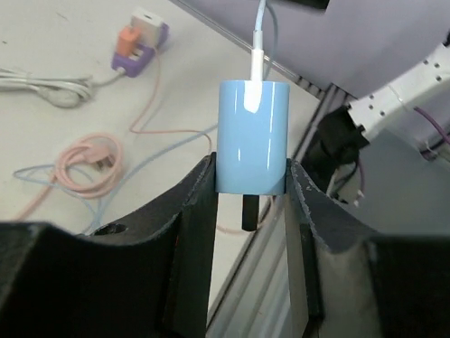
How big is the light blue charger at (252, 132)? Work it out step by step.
Physical size ≈ 4.2 cm
Edges: (250, 195), (255, 82)
Apparent size = √((255 − 250)² + (195 − 82)²) = 113 px
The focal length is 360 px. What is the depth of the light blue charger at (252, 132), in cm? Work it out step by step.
Distance = focal length × physical size / apparent size = 360 × 4.2 / 113 = 13.4 cm
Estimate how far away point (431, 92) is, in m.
0.55
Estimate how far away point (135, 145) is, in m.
0.58
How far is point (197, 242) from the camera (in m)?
0.09
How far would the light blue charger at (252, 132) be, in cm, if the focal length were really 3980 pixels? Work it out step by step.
Distance = focal length × physical size / apparent size = 3980 × 4.2 / 113 = 147.9 cm
